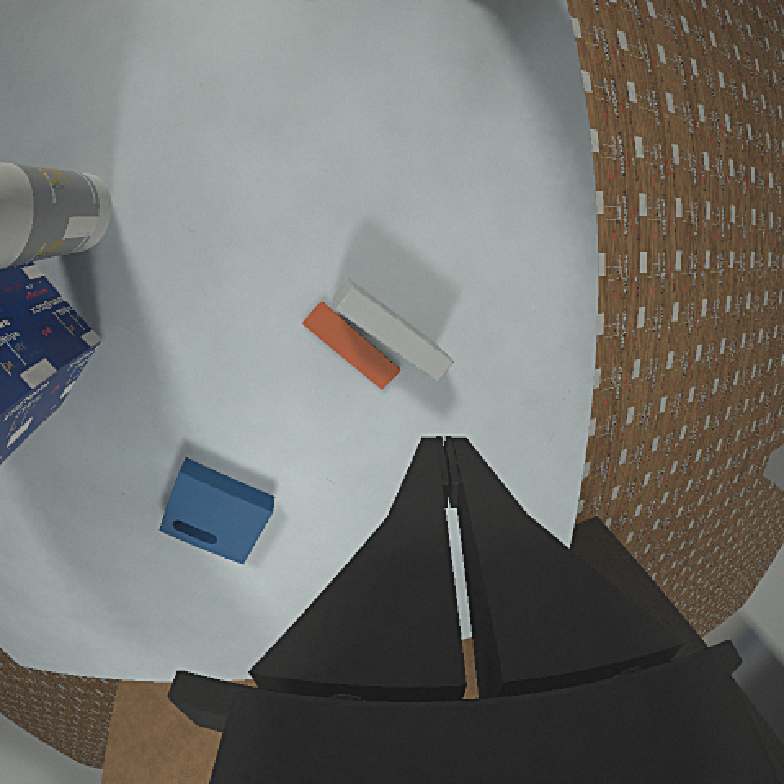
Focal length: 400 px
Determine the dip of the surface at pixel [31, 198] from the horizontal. 90°
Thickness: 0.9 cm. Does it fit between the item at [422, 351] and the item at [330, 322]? nope
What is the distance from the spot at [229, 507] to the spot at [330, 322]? 13.4 cm
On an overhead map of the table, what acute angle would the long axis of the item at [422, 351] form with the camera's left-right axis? 38°
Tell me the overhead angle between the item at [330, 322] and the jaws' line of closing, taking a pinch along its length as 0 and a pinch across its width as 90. 45°
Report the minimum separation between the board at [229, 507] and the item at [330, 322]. 10.5 cm
